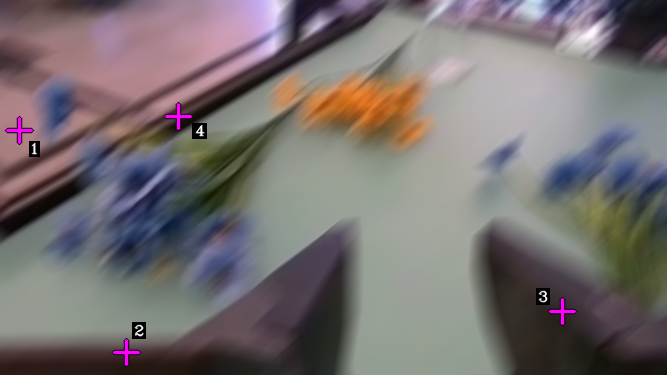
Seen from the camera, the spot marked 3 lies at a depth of 6.6 centimeters.
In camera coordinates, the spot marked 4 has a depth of 40.9 centimeters.
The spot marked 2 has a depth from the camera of 3.7 centimeters.
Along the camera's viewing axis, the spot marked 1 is 191.4 centimeters out.
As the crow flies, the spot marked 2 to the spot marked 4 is 39.7 centimeters.
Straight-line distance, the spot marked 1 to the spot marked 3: 225.6 centimeters.
